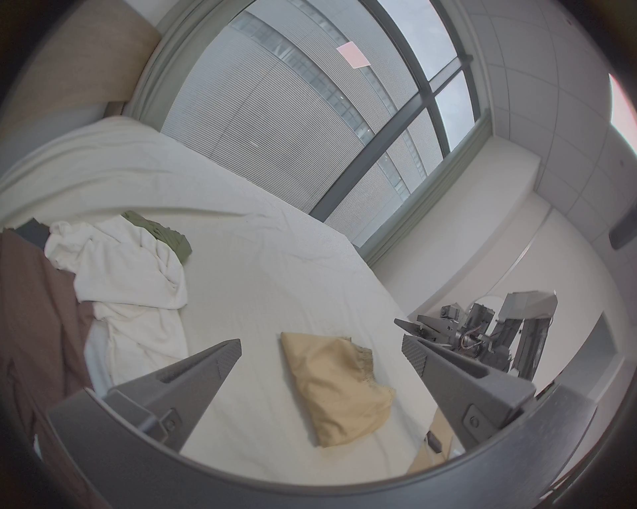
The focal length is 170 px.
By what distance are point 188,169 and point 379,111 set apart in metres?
1.449

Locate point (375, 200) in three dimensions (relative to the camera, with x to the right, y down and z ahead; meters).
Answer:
(0.588, -0.547, 1.655)

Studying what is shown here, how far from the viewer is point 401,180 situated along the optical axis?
159.7 cm

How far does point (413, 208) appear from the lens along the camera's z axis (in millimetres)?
1702

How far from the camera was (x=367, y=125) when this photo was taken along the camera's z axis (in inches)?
46.44

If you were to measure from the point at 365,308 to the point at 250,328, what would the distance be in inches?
21.50

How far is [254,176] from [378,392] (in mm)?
1323

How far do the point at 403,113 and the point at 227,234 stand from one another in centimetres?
167.7

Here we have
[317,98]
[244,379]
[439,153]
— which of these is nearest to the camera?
[244,379]

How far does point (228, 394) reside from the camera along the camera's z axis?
189mm

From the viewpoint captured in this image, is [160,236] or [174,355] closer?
[174,355]

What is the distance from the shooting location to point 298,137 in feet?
3.488

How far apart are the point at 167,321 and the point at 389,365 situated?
62.7 centimetres

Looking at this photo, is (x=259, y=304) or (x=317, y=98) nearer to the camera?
(x=259, y=304)

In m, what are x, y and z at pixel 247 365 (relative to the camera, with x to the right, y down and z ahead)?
(-0.119, 0.188, 0.246)

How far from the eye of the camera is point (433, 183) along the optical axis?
1566 mm

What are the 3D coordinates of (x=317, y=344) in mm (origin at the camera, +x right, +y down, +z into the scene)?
(0, 193, 343)

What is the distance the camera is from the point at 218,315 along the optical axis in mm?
279

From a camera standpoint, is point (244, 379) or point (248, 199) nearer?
point (244, 379)

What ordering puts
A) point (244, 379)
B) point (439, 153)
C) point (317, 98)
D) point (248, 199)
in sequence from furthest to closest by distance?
1. point (439, 153)
2. point (317, 98)
3. point (248, 199)
4. point (244, 379)

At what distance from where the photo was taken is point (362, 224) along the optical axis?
5.916ft

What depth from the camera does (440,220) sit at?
1.749 metres

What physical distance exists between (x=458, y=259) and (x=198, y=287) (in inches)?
85.60
